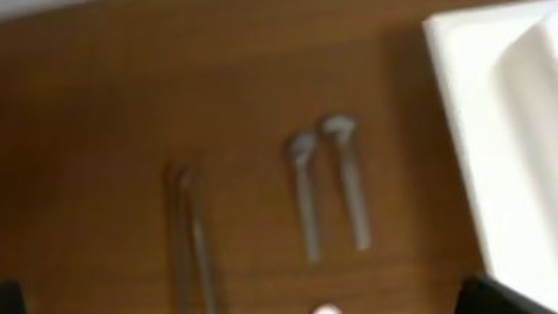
Please tell me the depth of the point at <487, 114> as seen from the camera.
=> 432 millimetres
Please tell me the depth of the point at <37, 76> as seen from the camera.
=> 552 millimetres
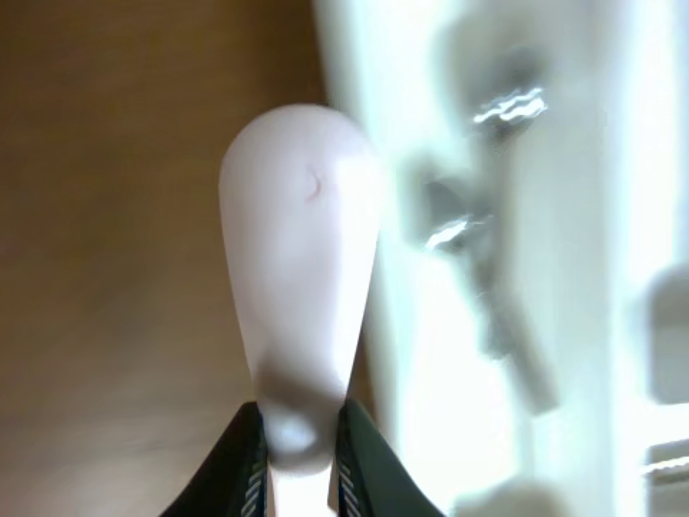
Please tell me the depth of the point at <688, 345> as seen from the camera.
=> 217 millimetres
Please tell me the depth of the point at <289, 346> as seen from the camera.
=> 79 millimetres
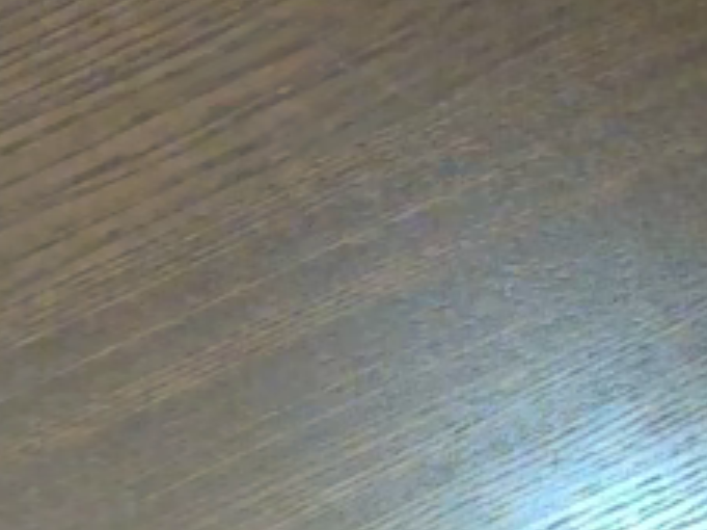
Please tell me the depth of the point at <562, 419> as seen from the camera.
=> 244 millimetres
Please tell me the depth of the point at <241, 70> as seen from the camera.
=> 216 millimetres
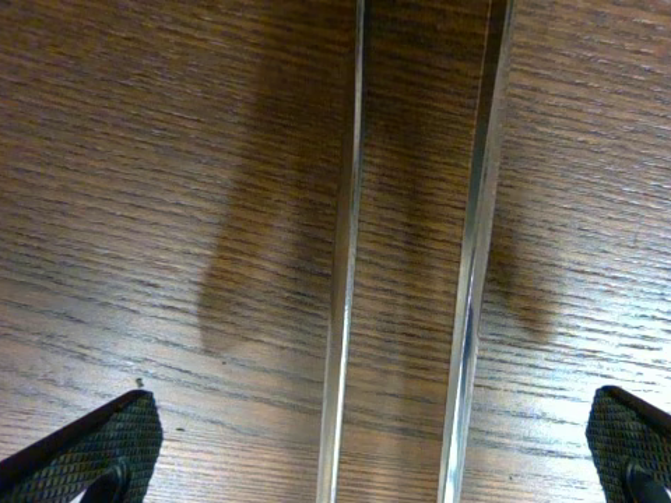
Please tell me the depth of the point at <179, 264> as seen from the camera.
=> 104 millimetres
Please tell me the depth of the point at <343, 250> as seen from the camera.
=> 99 millimetres
